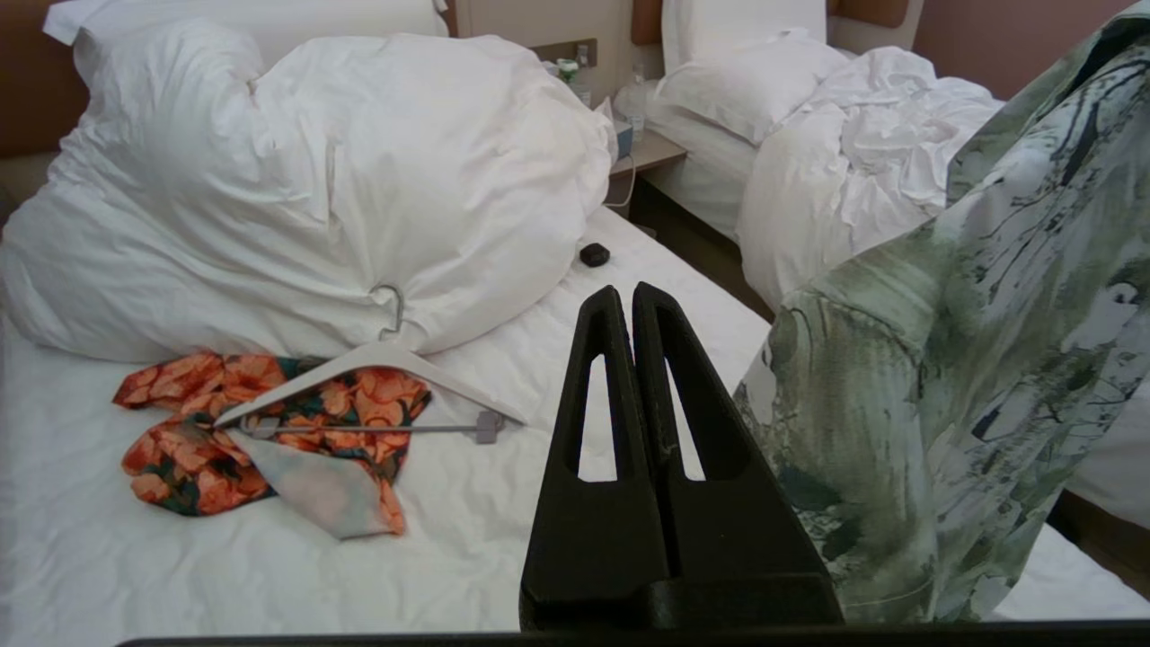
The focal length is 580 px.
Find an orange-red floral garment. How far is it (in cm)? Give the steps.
Pixel: (205, 470)
Opposite edges: (149, 429), (404, 457)
Span in pixels = sqrt((404 - 149)^2 + (457 - 429)^2) = 257 px
Real span ≈ 33.6 cm
Depth = focal length * real span / span in pixels = 580 * 33.6 / 257 = 75.8 cm
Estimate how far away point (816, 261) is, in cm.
139.5
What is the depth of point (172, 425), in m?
0.780
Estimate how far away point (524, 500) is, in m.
0.782
